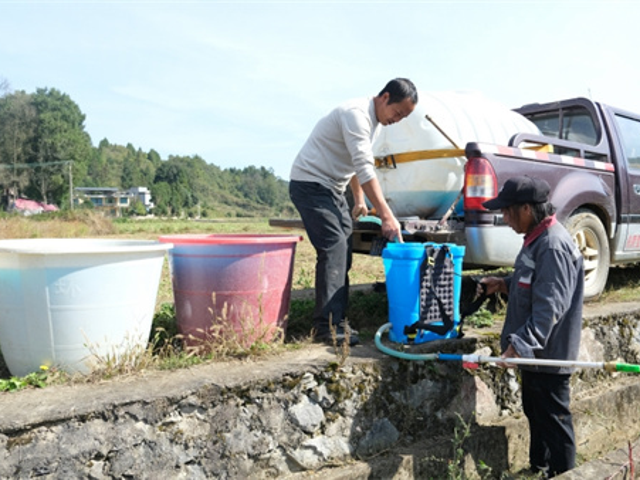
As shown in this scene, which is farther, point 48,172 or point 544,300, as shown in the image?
point 48,172

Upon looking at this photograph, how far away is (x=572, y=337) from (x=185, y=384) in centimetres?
208

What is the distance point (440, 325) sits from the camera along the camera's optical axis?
3447mm

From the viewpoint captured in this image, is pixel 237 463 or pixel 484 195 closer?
pixel 237 463

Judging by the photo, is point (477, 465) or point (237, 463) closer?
point (237, 463)

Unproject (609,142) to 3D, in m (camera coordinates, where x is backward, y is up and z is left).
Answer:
(-5.31, 0.94, -2.78)

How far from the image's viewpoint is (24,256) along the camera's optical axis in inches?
109

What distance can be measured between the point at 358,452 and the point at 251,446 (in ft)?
2.15

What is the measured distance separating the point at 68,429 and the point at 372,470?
1546 millimetres

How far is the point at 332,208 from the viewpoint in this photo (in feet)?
11.9

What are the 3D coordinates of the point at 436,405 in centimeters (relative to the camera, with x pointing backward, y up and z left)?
(-349, -102, -72)

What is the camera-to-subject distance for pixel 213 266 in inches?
129

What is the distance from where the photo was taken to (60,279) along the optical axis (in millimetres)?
2762

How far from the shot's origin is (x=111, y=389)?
107 inches

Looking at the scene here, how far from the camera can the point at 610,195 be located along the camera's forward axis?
16.4 feet

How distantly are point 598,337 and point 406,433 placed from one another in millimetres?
1962

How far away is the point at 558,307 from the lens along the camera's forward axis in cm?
289

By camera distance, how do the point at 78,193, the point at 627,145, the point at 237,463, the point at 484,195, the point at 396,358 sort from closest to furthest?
the point at 237,463
the point at 396,358
the point at 484,195
the point at 627,145
the point at 78,193

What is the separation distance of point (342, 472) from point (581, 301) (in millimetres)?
1602

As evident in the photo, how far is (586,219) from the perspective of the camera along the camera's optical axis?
4.67 meters

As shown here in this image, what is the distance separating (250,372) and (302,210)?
1116mm

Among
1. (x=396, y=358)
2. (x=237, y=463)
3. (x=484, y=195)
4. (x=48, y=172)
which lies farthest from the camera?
(x=48, y=172)

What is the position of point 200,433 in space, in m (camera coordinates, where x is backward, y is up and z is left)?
(-2.75, -0.92, 0.56)
